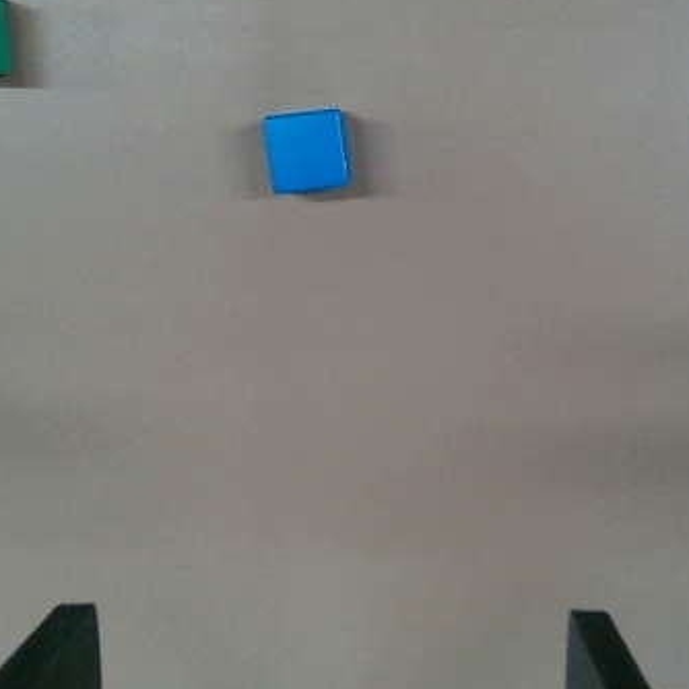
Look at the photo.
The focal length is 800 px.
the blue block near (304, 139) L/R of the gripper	left
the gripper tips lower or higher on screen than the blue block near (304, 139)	lower
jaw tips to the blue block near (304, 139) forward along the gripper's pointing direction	14.6 inches
